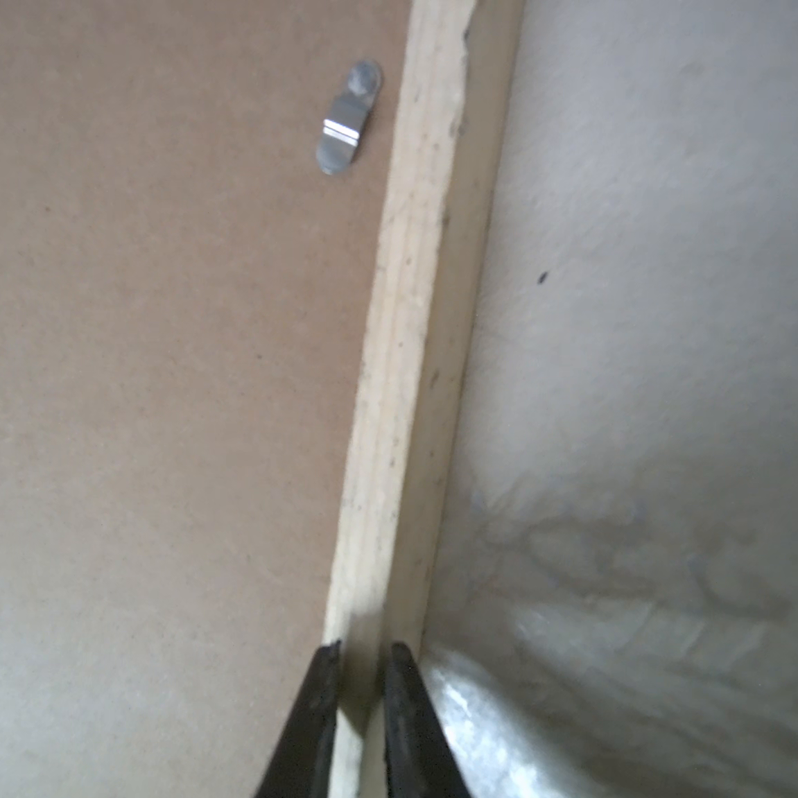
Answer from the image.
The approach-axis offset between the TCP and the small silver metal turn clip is 56 mm.
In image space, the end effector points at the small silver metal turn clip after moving up.
